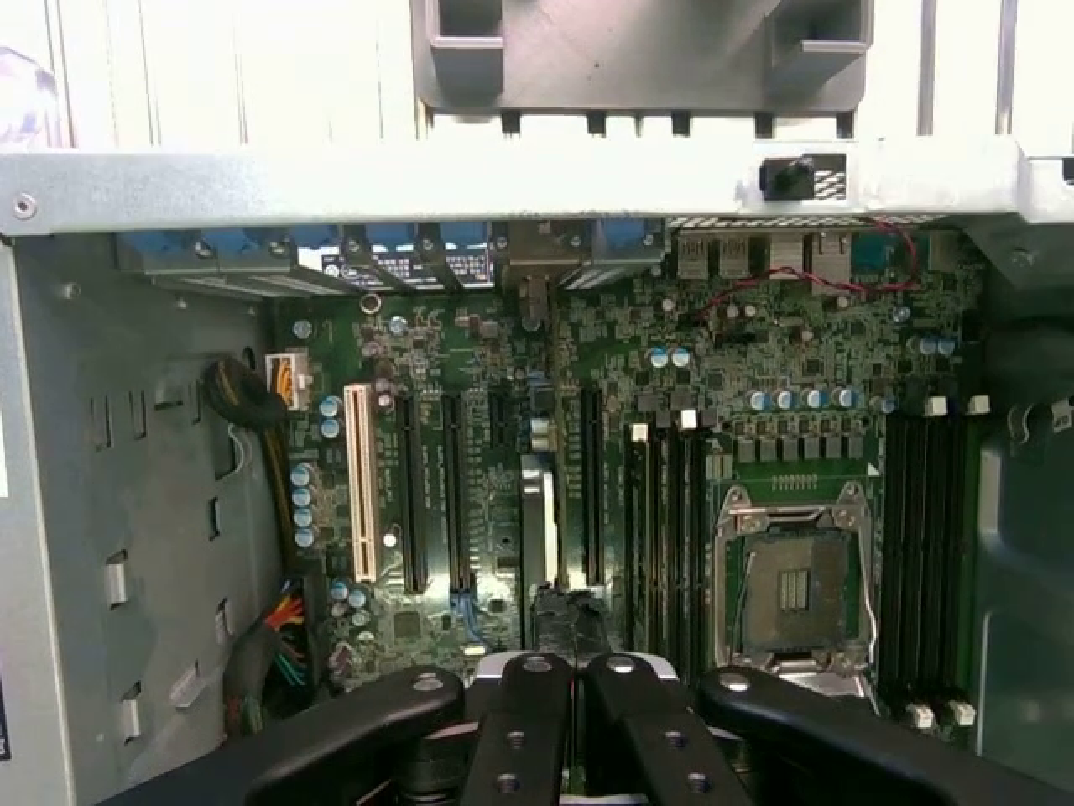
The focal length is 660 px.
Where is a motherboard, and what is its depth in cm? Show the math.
Position in the image: (688, 440)
Opposite edges: (289, 443), (971, 472)
Span in the image = √((971 - 289)² + (472 - 443)²) = 683 px
True span ≈ 31.7 cm
Depth = focal length · true span / span in the image = 660 · 31.7 / 683 = 30.6 cm
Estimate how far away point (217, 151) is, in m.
0.137
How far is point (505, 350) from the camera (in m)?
0.295
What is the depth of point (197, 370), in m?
0.226
